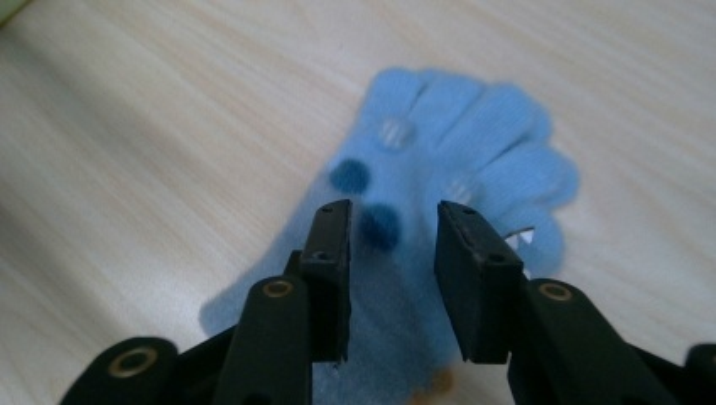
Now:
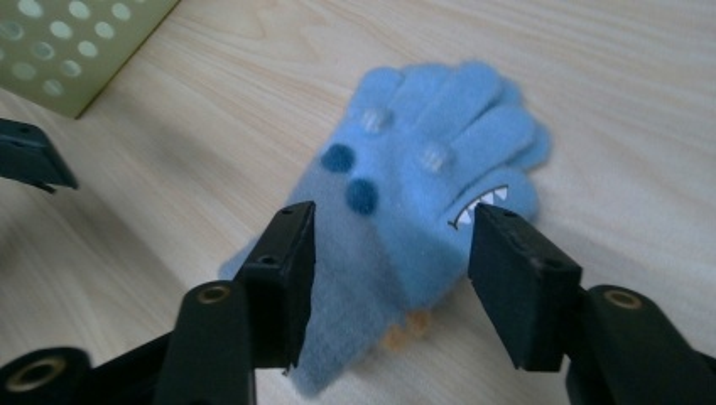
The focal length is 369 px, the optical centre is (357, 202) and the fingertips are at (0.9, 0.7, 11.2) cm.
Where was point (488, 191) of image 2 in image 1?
[514, 233]
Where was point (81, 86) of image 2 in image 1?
out of view
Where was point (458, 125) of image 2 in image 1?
[488, 155]
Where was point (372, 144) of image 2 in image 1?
[391, 161]
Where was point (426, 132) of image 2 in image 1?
[453, 156]
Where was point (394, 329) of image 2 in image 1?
[418, 395]
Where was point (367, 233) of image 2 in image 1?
[388, 272]
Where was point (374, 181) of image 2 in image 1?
[395, 207]
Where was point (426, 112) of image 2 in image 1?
[455, 133]
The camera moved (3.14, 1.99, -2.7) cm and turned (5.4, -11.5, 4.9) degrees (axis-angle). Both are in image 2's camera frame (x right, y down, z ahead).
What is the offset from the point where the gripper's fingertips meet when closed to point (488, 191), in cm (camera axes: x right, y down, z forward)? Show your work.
Same point in image 1: (514, 233)
Lens distortion: small
With the camera's turn undone = (514, 233) rotated by (-5.4, 11.5, -4.9) degrees = (618, 255)
Disparity in x = 618 - 488 = 130 px
Pixels from centre = 618 - 357 = 261 px
Depth = (focal length × move right - pixels from centre × move ahead) / disparity = (369 × 3.14 - 261 × (-2.7)) / 130 = (1158.66 - (-704.7)) / 130 = 1863.36 / 130 = 14.3 cm
Right of the camera = (x - centre x) × depth / focal length = (488 - 357) × 14.3 / 369 = 5.1 cm
Down from the camera = (y - centre y) × depth / focal length = (191 - 202) × 14.3 / 369 = -0.4 cm
Offset = (right, down, depth) - fingertips = (5.1, -0.4, 14.3) - (0.9, 0.7, 11.2) = (4.2, -1.1, 3.1) cm
Between the fingers? no
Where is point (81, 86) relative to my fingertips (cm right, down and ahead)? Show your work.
Same point in image 1: out of view, so can't triangulate
Depth ≈ 22.9 cm
Right of the camera ≈ -17.3 cm
Down from the camera ≈ -7.3 cm
Offset = (right, down, depth) - fingertips = (-17.3, -7.3, 22.9) - (0.9, 0.7, 11.2) = (-18.2, -8.0, 11.7) cm
Between the fingers? no
